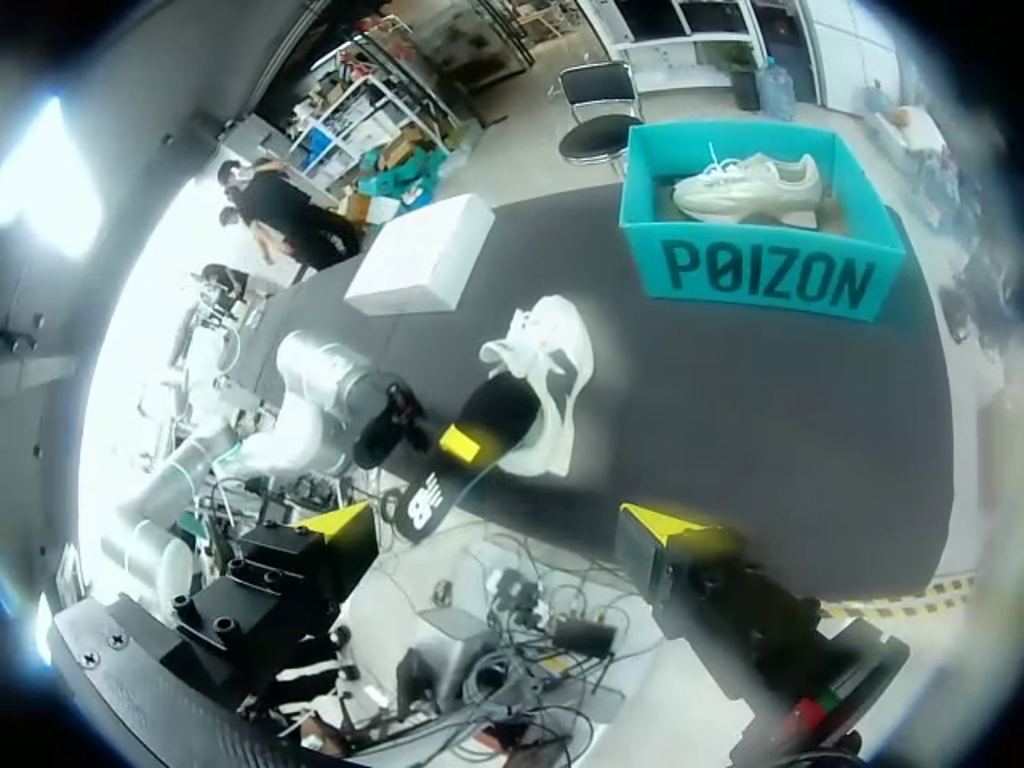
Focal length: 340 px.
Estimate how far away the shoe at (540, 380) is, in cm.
49.5
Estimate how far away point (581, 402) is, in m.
0.49
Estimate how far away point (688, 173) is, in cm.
47.6
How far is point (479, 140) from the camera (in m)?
2.93
